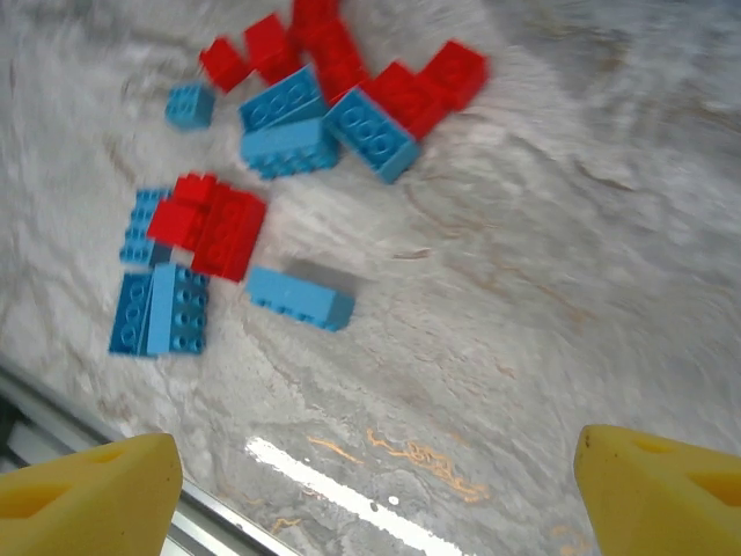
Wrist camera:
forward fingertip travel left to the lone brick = 177 mm
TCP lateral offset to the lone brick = 45 mm to the left
